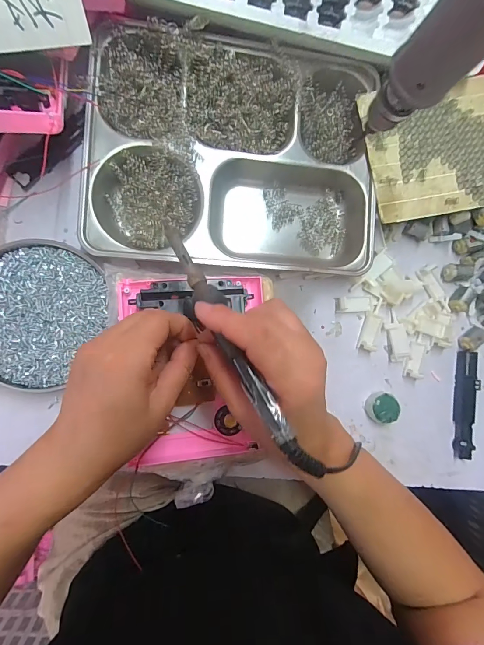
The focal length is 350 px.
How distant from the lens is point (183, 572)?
14.66 inches

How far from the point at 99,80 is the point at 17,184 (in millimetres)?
124

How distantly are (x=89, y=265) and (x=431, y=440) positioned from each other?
40.9 cm

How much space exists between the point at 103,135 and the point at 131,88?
49 mm

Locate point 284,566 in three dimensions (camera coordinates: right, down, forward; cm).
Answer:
(4.9, 28.5, 40.3)

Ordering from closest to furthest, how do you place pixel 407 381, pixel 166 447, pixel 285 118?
pixel 166 447
pixel 285 118
pixel 407 381

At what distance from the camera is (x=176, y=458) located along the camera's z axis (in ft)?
1.03

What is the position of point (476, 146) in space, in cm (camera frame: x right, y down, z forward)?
(24.2, -18.2, 35.6)

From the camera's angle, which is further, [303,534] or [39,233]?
[303,534]

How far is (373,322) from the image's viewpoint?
15.08 inches

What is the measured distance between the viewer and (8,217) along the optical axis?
13.10 inches

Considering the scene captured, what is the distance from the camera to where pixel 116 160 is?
0.32 m

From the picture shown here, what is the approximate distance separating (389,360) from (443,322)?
0.07 meters

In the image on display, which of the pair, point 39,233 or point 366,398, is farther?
point 366,398

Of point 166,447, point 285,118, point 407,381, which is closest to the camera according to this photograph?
point 166,447

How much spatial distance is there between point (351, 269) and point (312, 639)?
39.2 centimetres

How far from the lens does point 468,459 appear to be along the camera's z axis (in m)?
0.39

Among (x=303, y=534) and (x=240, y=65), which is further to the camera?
(x=303, y=534)

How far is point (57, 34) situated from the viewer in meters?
0.25

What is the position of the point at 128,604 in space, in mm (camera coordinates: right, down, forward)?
(-110, 274, 335)

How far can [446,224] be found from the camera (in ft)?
1.26

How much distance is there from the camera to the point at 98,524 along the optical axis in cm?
39.3

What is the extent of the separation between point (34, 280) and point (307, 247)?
10.68 inches
